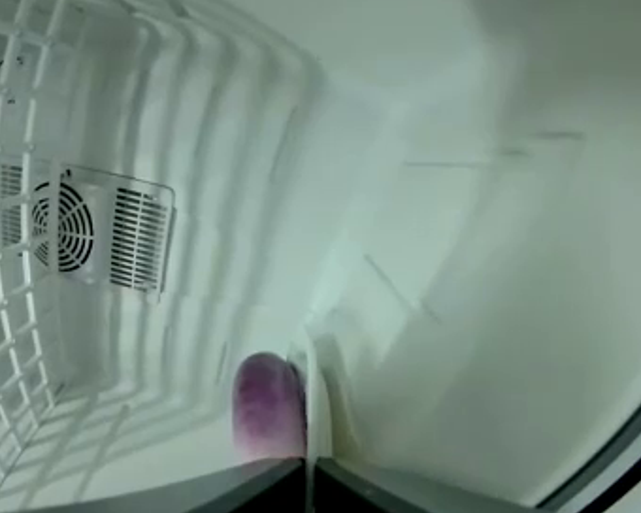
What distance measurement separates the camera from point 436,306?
10.6 centimetres

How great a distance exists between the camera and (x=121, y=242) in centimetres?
22.2

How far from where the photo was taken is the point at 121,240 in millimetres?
222

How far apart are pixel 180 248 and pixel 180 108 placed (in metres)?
0.111

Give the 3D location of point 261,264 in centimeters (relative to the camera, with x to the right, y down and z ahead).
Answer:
(-5.0, 0.6, 24.1)

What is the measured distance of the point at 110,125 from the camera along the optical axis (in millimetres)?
196

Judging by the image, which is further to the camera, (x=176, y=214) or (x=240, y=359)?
(x=240, y=359)

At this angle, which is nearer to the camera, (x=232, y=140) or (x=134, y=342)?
(x=232, y=140)

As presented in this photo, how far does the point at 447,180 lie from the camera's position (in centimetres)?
12.9

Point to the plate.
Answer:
[317, 398]

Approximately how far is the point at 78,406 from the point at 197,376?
13.7cm

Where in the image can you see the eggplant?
(268, 402)

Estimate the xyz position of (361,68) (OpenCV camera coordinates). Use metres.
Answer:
(0.028, -0.133, 0.191)

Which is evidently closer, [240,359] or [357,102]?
[357,102]

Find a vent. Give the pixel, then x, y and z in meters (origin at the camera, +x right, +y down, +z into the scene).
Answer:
[83,236], at (-0.202, -0.027, 0.208)

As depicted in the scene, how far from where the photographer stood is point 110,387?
25.1 centimetres

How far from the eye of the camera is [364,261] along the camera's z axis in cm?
18.9

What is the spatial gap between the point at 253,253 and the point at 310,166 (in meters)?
0.083

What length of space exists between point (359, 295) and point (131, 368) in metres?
0.261

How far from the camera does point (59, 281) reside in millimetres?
208
